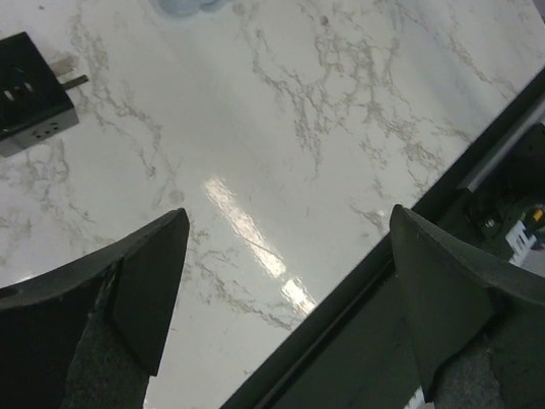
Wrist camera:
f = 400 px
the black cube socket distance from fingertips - 216 millimetres
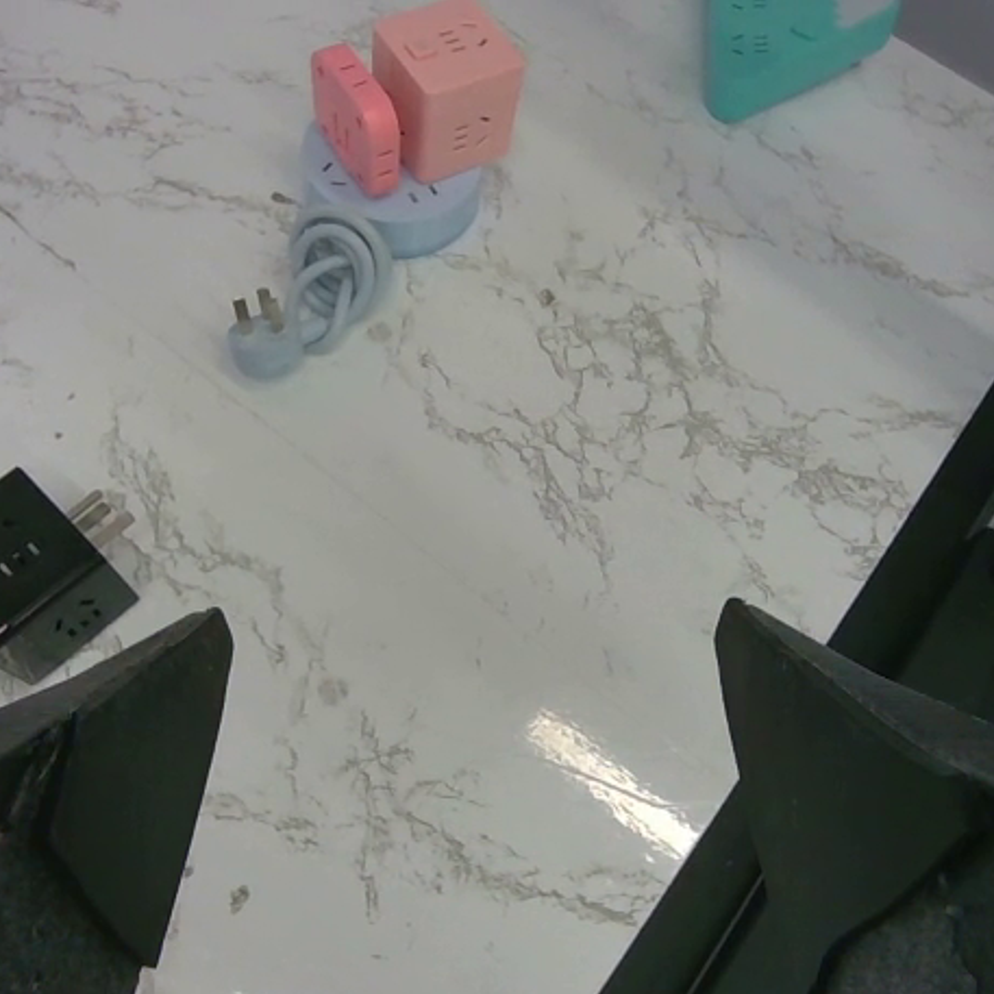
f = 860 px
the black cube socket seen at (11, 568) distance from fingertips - 261 millimetres
